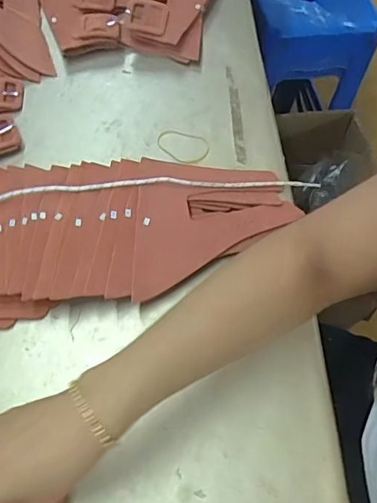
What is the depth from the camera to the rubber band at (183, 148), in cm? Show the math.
Opposite edges: (156, 140), (209, 153)
Actual span across the view: about 6.4 cm
Span in the image = sqrt((209 - 156)^2 + (153 - 140)^2) = 55 px
Focal length: about 460 px
Distance from the camera = focal length * actual span / span in the image = 460 * 6.4 / 55 = 53.5 cm
